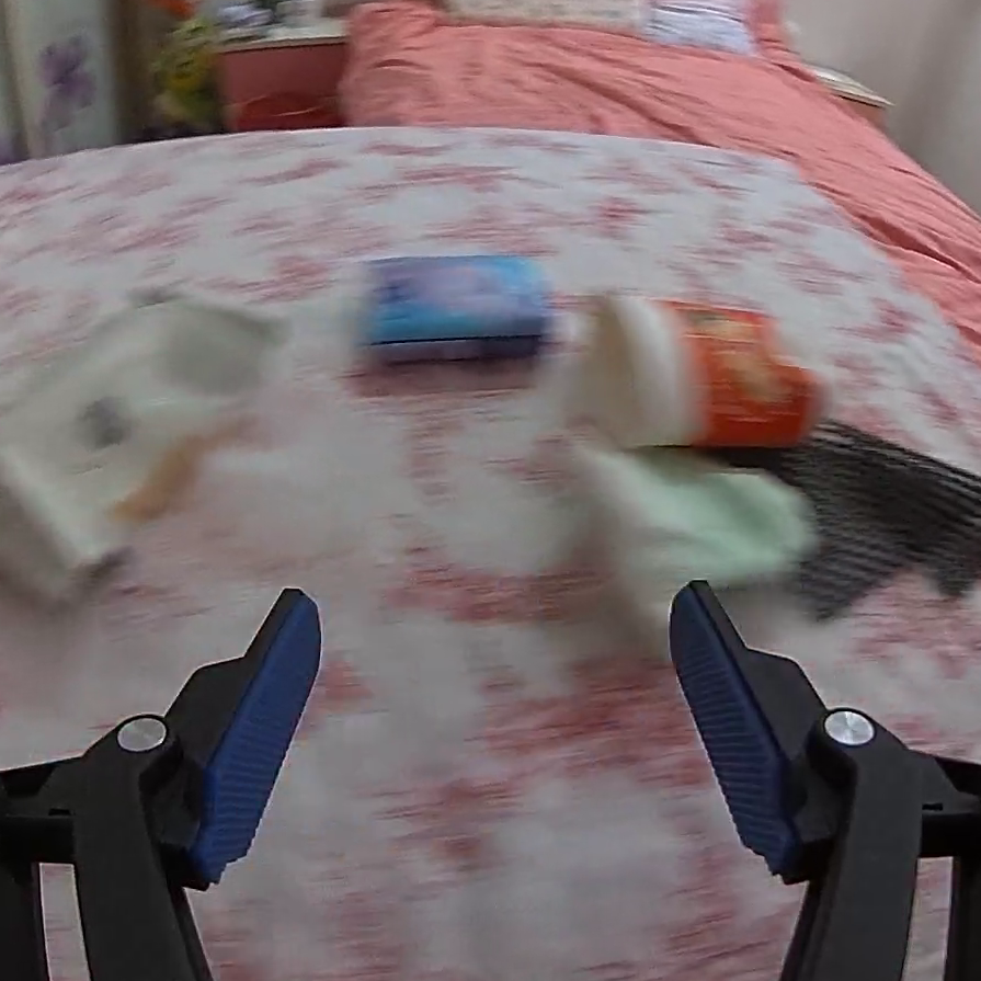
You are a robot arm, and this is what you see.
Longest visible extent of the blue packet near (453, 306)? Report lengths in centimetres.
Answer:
Looks like 7.4 centimetres.
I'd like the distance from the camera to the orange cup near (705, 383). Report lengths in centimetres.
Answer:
The camera is 20.7 centimetres from the orange cup near (705, 383).
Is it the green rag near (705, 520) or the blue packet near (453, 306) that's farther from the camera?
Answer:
It would be the blue packet.
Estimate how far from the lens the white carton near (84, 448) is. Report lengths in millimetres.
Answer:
Around 186 millimetres.
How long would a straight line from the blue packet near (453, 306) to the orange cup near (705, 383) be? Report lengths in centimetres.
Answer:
Somewhere around 10.1 centimetres.
